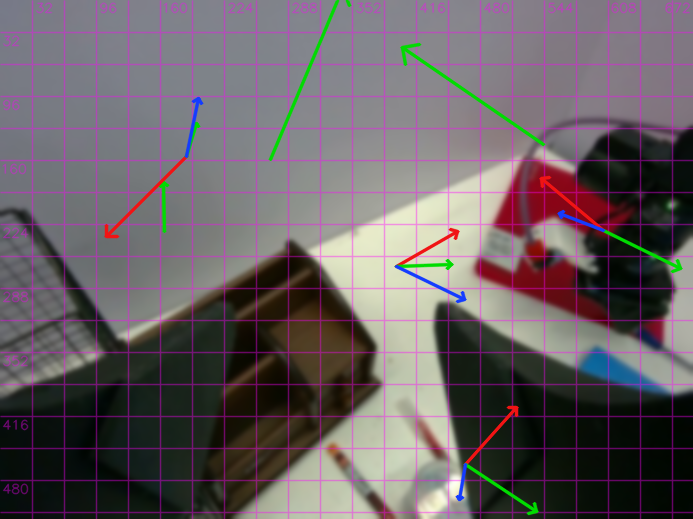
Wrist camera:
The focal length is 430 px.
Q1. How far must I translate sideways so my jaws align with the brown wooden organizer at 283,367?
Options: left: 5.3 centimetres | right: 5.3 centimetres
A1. left: 5.3 centimetres

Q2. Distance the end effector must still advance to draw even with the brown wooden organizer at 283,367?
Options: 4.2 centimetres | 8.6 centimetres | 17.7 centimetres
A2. 8.6 centimetres

